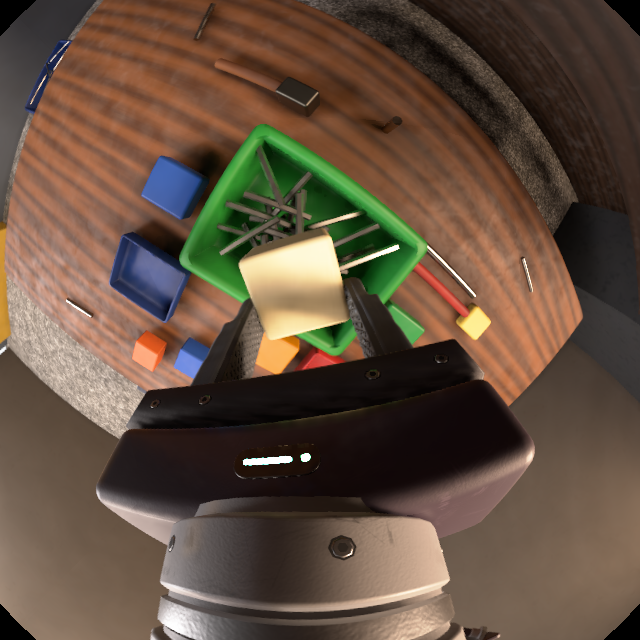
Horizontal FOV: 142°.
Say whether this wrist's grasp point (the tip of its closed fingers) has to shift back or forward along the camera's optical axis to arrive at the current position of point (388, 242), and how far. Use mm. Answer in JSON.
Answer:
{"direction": "forward", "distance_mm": 225}

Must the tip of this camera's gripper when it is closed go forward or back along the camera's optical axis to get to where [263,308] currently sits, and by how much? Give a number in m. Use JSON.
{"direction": "back", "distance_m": 0.021}

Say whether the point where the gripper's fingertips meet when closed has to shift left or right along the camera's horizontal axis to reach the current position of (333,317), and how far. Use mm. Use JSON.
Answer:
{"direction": "right", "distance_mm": 21}

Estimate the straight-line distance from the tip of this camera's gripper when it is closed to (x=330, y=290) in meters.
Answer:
0.03

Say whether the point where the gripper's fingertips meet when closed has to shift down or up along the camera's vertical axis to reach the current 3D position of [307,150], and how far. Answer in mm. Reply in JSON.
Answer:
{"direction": "up", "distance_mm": 190}

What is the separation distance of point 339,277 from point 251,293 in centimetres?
5.7

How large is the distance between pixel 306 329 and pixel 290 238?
2.55 inches

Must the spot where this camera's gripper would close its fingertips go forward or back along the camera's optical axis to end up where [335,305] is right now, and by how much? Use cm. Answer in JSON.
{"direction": "back", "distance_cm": 1.9}

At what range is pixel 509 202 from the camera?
1.294 ft

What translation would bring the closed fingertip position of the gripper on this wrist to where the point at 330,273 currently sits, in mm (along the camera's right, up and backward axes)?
(19, 16, 29)

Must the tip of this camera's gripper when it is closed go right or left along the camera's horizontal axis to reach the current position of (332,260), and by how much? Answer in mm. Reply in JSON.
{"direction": "right", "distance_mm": 20}

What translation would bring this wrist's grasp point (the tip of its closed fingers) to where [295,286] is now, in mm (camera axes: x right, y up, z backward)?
(-3, 8, 26)

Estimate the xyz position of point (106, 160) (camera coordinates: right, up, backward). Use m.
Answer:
(-0.423, 0.316, -0.314)

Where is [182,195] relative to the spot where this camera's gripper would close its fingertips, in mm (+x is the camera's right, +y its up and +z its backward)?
(-208, 187, -154)

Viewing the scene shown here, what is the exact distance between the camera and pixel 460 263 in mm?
455

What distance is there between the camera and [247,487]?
0.140 ft

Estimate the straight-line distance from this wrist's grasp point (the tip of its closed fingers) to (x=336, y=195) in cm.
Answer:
26.6

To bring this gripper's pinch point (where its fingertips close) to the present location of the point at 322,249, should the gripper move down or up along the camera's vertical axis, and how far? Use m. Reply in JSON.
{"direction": "up", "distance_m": 0.029}

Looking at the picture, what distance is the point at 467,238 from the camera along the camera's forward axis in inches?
16.98

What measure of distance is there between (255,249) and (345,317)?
8.0cm
